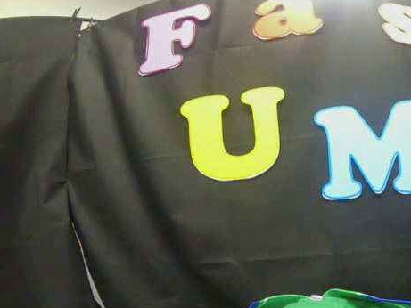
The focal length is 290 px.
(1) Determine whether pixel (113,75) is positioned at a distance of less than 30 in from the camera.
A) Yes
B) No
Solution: B
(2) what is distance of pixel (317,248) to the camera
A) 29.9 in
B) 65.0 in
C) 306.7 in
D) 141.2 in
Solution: A
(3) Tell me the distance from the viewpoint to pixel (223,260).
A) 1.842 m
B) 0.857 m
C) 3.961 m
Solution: B
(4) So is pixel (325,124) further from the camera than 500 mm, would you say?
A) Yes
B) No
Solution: A
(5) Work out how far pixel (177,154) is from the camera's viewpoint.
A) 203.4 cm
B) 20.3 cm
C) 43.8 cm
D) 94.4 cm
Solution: D
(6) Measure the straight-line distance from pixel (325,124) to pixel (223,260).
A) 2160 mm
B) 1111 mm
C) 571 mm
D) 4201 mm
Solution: C
